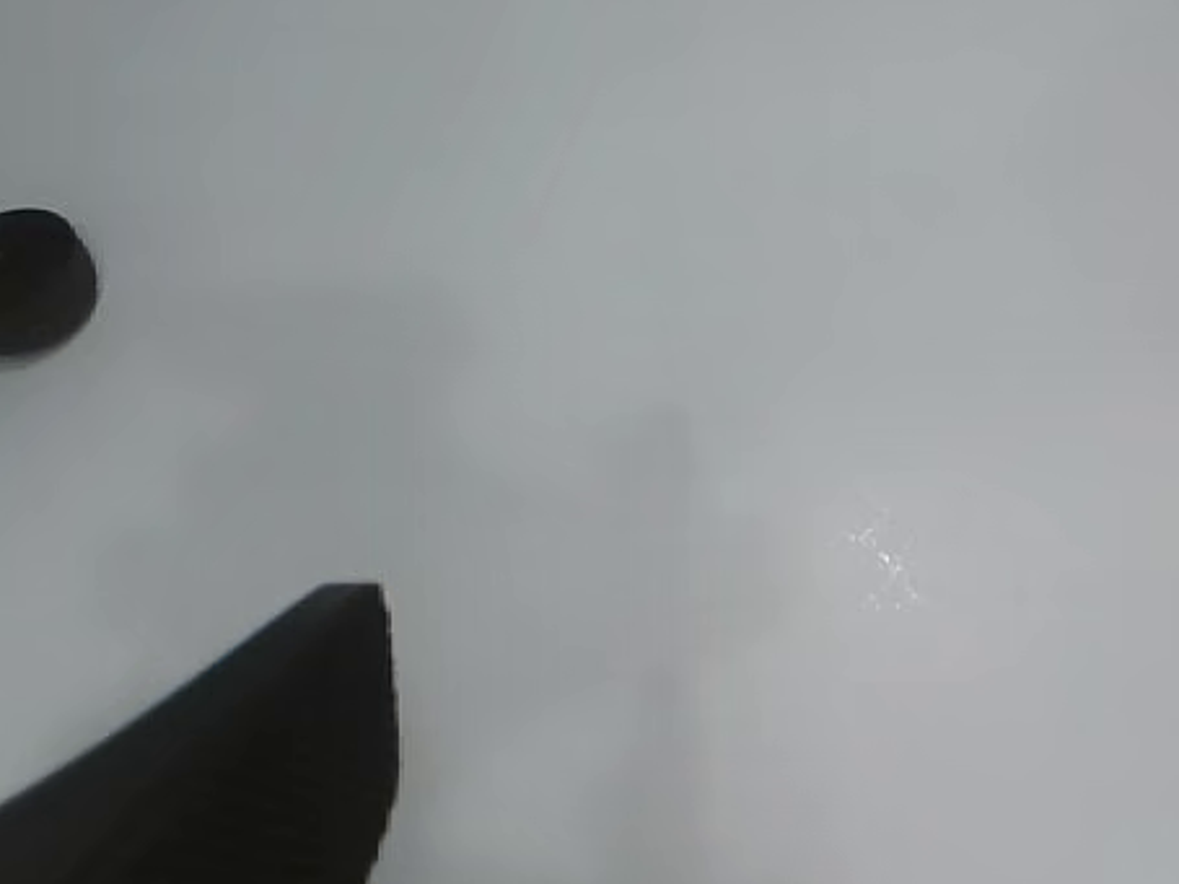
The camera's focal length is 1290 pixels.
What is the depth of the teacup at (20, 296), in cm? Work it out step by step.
Actual size ≈ 5.0 cm
Opposite edges: (20, 208), (20, 359)
Apparent size = 359 − 208 = 151 px
Distance = focal length × actual size ÷ apparent size = 1290 × 5.0 ÷ 151 = 42.7 cm
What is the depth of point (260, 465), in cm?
40.3
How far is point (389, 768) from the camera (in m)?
0.119
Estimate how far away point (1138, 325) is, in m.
0.427
